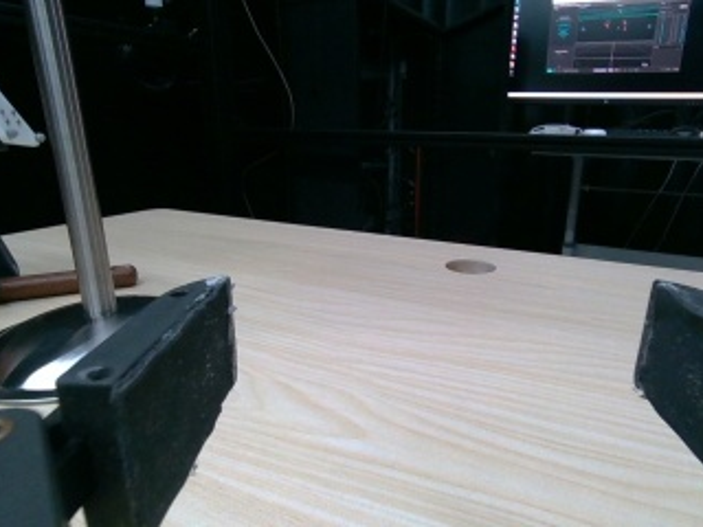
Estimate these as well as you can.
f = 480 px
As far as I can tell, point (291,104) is 120 cm from the camera.
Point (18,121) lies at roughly 39 cm from the camera.
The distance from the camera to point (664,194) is 151 cm.
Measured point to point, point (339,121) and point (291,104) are 14 cm apart.
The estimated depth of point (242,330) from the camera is 33 cm.
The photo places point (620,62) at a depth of 80 cm.
